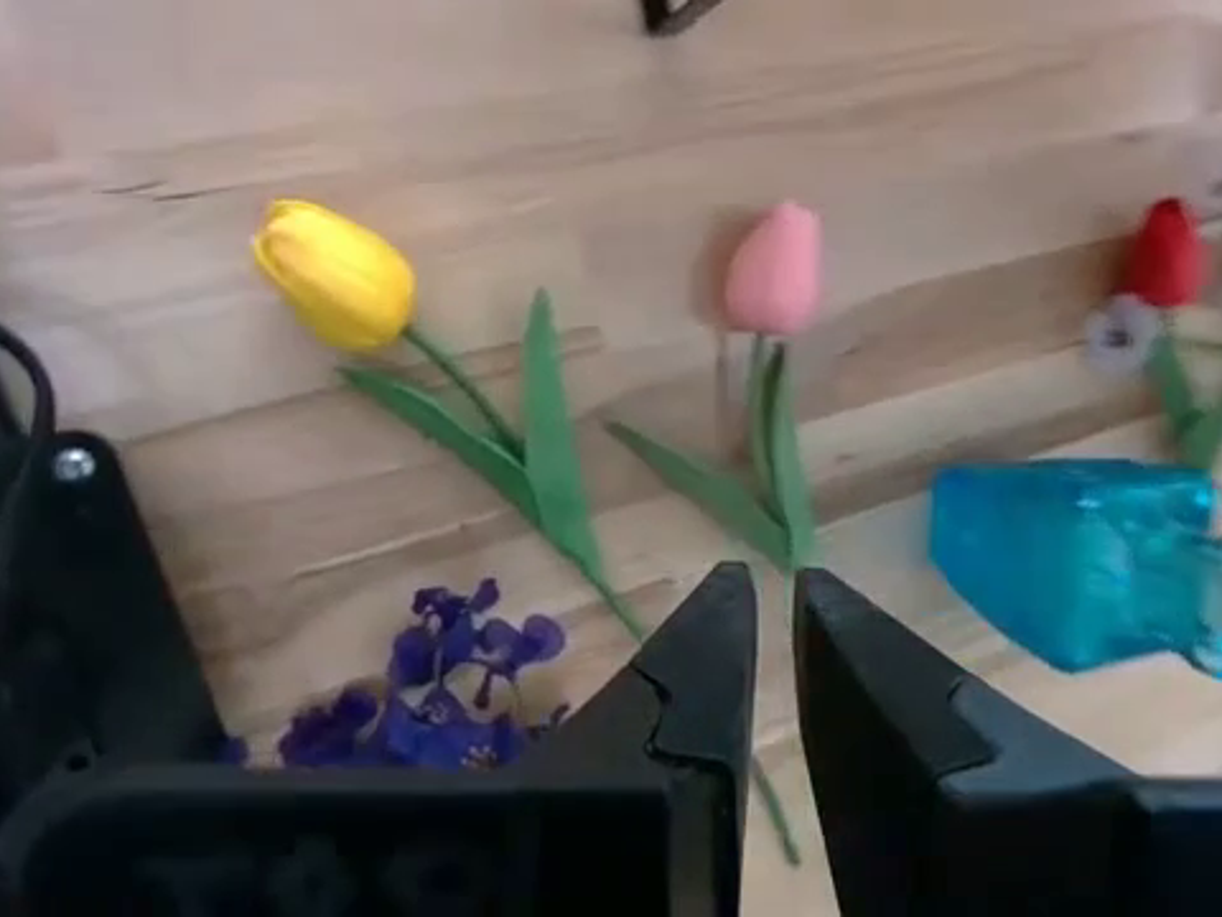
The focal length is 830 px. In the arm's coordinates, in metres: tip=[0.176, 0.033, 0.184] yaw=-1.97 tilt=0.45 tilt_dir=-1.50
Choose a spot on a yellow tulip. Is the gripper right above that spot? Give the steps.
Yellow tulip: pixel (337, 271)
Going straight down, the gripper lands at: (526, 446)
Error right in the image ≈ -0.055 m
Error up in the image ≈ 0.055 m
Image right, in the arm's axes = (cos(yaw), sin(yaw)) = (cos(-1.97), sin(-1.97)) = (-0.389, -0.921)
Image up, in the arm's axes = (-sin(yaw), cos(yaw)) = (0.921, -0.389)
Move = error right · image right + error up · image up = -0.055 · (-0.389, -0.921) + 0.055 · (0.921, -0.389) = (0.072, 0.029) m
Target = tip + move = (0.176, 0.033) + (0.072, 0.029) = (0.248, 0.062) m
Length of the move = √(0.072² + 0.029²) = 0.078 m
Lined up (within 0.02 m)? 0.078 ≥ 0.02, so no
